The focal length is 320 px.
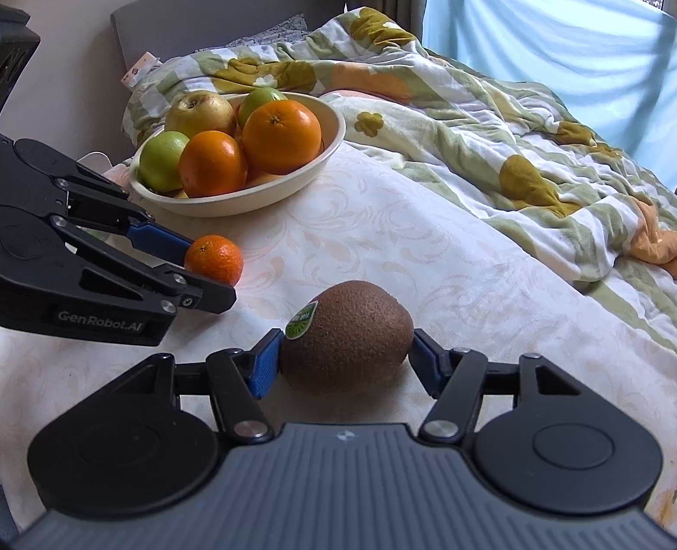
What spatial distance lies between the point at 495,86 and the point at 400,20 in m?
0.616

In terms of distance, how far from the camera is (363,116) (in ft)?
2.072

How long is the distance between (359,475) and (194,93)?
0.313 meters

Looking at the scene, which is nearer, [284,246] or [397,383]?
[397,383]

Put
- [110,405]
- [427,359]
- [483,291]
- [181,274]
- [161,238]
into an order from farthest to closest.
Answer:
[483,291]
[161,238]
[181,274]
[427,359]
[110,405]

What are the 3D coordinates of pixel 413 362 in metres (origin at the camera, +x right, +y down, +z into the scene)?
(0.030, 0.035, 0.123)

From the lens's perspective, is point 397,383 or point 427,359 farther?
point 397,383

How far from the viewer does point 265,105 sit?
20.4 centimetres

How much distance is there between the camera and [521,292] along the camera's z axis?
0.609 ft

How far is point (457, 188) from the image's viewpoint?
1.786ft

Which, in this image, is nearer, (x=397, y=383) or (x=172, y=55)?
(x=397, y=383)

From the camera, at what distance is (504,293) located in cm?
18.5

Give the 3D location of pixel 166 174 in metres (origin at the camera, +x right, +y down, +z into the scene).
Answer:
(-0.135, -0.077, 0.219)

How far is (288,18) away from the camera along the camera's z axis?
1.069 metres

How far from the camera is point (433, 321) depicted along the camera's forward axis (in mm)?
176

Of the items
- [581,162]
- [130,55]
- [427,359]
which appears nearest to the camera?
[427,359]

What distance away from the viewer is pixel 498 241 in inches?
8.75

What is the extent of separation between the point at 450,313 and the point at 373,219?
0.089m

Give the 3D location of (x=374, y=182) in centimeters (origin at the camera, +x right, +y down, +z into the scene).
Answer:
(2.9, -7.5, 25.5)

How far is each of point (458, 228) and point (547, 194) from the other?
1.256 feet

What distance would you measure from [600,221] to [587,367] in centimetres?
41.9

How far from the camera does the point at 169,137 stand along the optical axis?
22.0 centimetres

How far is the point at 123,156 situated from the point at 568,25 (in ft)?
5.875
